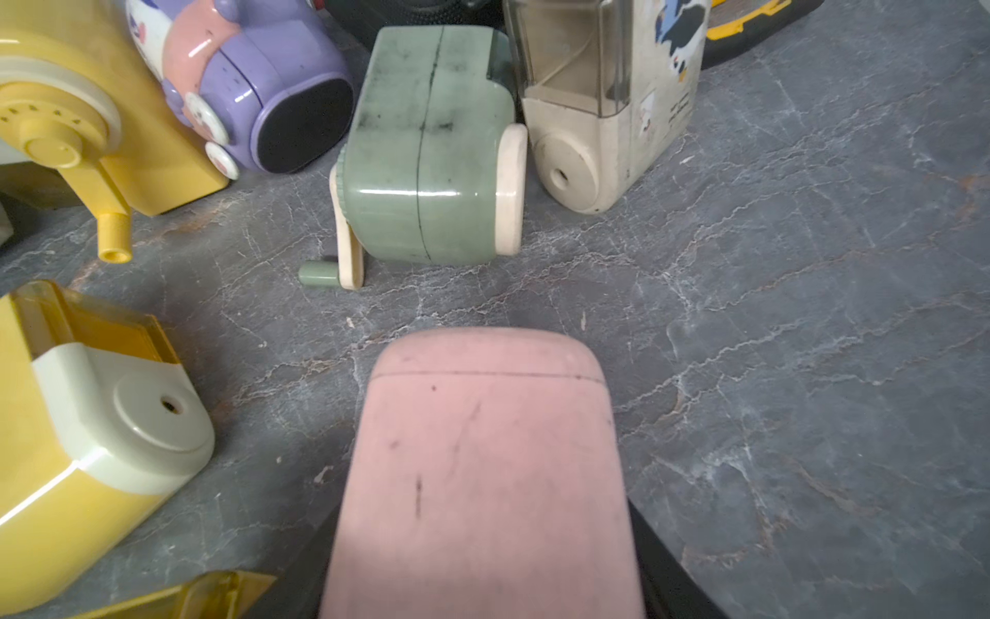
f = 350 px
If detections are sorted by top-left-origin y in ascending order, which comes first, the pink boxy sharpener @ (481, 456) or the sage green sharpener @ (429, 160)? the sage green sharpener
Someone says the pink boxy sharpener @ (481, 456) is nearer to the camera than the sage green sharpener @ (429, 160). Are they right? yes
